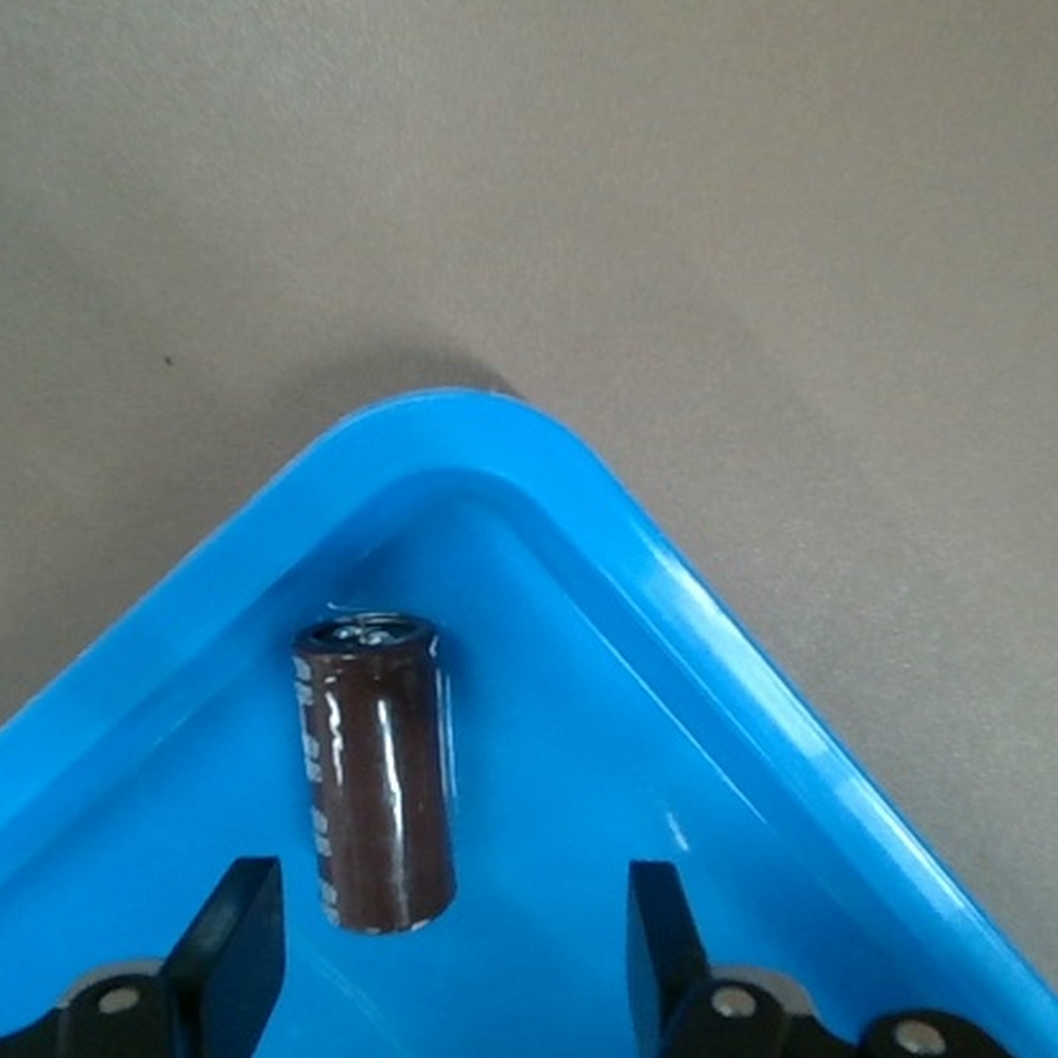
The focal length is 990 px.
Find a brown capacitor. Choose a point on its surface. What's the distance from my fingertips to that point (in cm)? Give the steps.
Where the fingertips would meet: at (452, 942), depth ≈ 16.4 cm
Brown capacitor: at (371, 767), depth ≈ 19.8 cm
Ahead = object depth − fingertip depth = 19.8 − 16.4 = 3.4 cm
Right of the fingertips ≈ -1.8 cm
Down from the fingertips ≈ -2.2 cm
Distance = √(ahead² + right² + down²) = √(3.4² + (-1.8)² + (-2.2)²) = 4.4 cm
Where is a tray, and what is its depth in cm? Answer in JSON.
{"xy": [813, 739], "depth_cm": 19.4}
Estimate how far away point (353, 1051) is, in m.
0.243
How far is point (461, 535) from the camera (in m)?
0.215
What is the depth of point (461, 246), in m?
0.204
